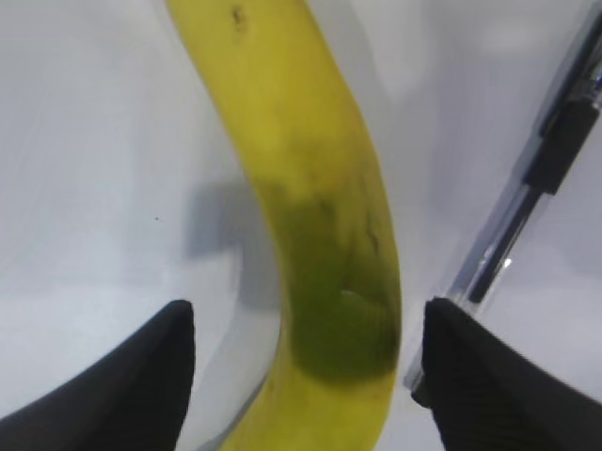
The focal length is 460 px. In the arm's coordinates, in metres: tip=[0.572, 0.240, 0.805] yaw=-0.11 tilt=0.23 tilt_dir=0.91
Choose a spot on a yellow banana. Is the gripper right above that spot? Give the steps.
Yellow banana: at (318, 211)
Going straight down, the gripper lands at: (309, 331)
Offset right in the picture ≈ 0.003 m
Offset up in the picture ≈ 0.031 m
Picture right, in the arm's axes = (cos(yaw), sin(yaw)) = (cos(-0.11), sin(-0.11)) = (0.994, -0.110)
Picture up, in the arm's axes = (-sin(yaw), cos(yaw)) = (0.110, 0.994)
Move = offset right · picture right + offset up · picture up = 0.003 · (0.994, -0.110) + 0.031 · (0.110, 0.994) = (0.006, 0.030) m
New position = tip + move = (0.572, 0.240) + (0.006, 0.030) = (0.578, 0.270) m
Distance to move = √(0.006² + 0.030²) = 0.031 m
Lined up (within 0.02 m)? 0.031 ≥ 0.02, so no
